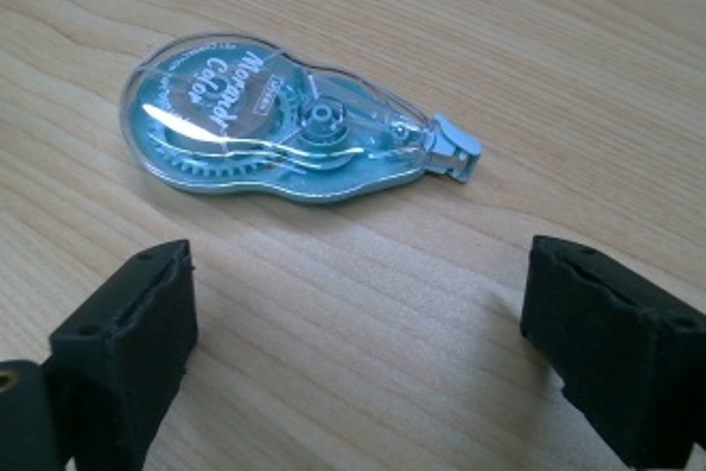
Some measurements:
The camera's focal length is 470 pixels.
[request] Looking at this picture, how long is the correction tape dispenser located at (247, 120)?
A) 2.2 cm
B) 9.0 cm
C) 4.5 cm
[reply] B
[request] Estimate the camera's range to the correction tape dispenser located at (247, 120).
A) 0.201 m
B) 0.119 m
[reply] B
